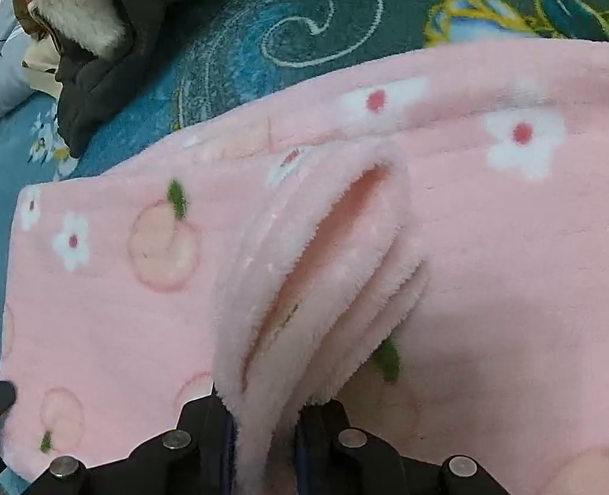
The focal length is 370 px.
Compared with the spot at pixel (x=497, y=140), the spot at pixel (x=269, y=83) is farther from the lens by 83 millimeters.
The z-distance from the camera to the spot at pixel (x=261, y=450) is 84 millimeters.
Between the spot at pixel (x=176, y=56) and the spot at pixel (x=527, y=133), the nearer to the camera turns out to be the spot at pixel (x=527, y=133).
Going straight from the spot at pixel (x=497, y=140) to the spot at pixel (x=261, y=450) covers 126 millimeters.
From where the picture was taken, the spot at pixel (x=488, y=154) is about 116 millimeters away.
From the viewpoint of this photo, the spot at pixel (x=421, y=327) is 115 millimeters away.
